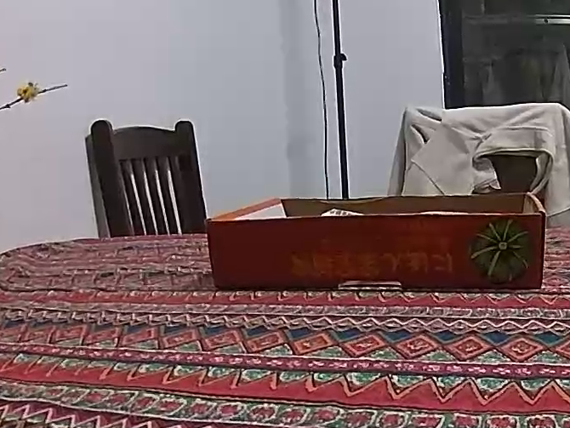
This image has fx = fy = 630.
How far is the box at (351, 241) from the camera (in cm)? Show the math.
Actual span ≈ 32.8 cm
Opposite edges: (208, 241), (544, 241)
Span in pixels = 544 - 208 = 336 px
Distance = focal length × actual span / span in pixels = 630 × 32.8 / 336 = 61.5 cm
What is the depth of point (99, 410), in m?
0.341
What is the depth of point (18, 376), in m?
0.404
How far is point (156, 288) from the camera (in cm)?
66.5
